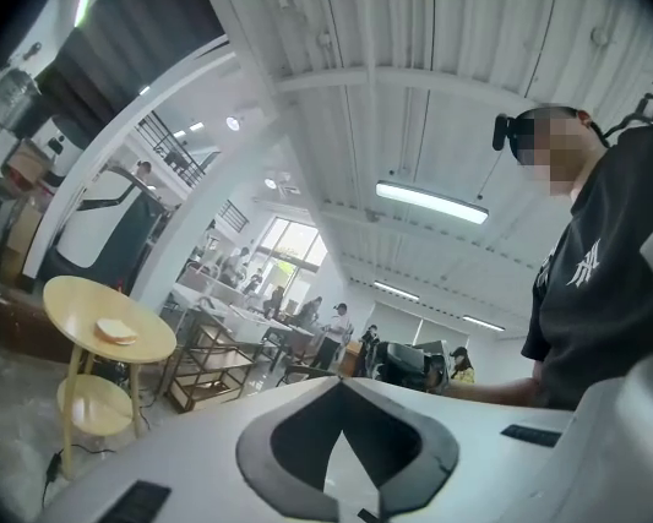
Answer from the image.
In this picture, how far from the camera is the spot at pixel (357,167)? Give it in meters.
2.133 m, roughly.
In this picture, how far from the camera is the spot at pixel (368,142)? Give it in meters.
1.772 m, roughly.
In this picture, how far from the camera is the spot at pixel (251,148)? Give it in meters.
1.514 m, roughly.
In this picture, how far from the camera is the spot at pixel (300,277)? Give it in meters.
4.797 m, roughly.
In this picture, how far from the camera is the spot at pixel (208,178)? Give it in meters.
1.374 m, roughly.
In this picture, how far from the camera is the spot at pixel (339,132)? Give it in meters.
1.810 m, roughly.
